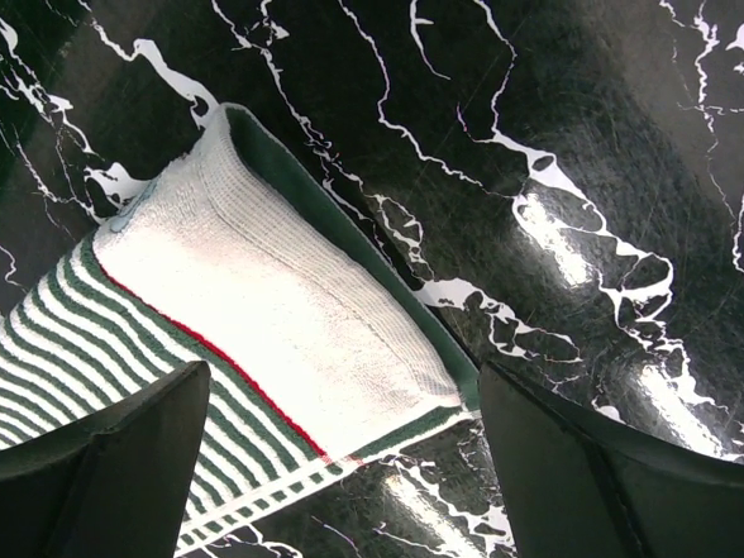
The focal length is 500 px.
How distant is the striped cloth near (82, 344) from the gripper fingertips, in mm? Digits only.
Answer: 168
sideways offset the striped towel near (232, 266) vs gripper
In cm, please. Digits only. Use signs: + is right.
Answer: -4.2
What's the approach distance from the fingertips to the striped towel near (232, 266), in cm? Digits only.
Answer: 5.4
